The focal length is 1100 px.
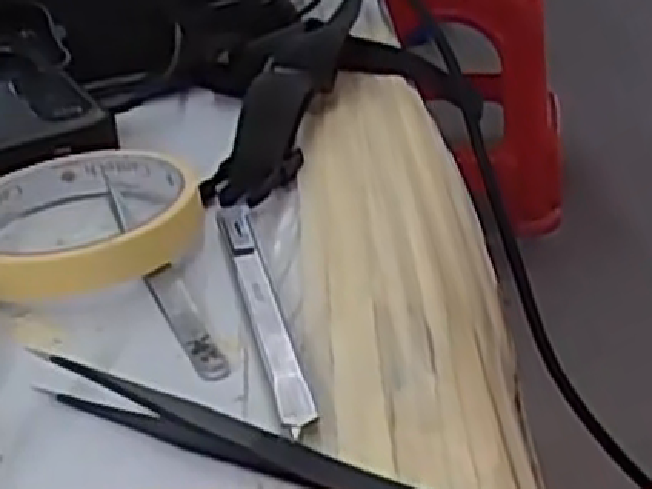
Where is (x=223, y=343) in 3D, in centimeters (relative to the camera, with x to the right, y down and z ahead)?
(-3.2, 3.1, 35.1)

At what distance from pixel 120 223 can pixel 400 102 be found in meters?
0.156

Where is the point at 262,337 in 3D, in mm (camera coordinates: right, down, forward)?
(-20, 29, 347)

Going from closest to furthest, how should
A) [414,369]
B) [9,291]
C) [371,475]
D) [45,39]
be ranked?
[371,475] < [414,369] < [9,291] < [45,39]

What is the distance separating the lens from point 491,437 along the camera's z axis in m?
0.307

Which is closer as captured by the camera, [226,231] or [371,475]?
[371,475]

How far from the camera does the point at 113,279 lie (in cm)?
37.6

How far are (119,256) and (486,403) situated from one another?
0.439 ft

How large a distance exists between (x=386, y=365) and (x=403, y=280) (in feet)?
0.144

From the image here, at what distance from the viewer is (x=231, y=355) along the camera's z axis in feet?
1.142

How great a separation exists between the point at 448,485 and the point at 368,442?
2.7 centimetres

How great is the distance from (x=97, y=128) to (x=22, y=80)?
0.076 m

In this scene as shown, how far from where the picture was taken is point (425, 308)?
357 mm

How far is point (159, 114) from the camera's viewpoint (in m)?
0.511

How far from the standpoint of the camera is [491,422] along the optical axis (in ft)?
1.028

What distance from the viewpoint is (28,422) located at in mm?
330

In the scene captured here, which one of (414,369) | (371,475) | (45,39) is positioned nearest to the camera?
(371,475)

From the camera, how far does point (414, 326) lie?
0.349m

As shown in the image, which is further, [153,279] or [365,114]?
[365,114]

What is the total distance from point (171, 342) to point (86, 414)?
39 millimetres

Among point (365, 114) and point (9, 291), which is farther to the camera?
point (365, 114)

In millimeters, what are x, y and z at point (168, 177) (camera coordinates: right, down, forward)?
(-60, -26, 426)

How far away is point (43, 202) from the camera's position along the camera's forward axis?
44.1cm
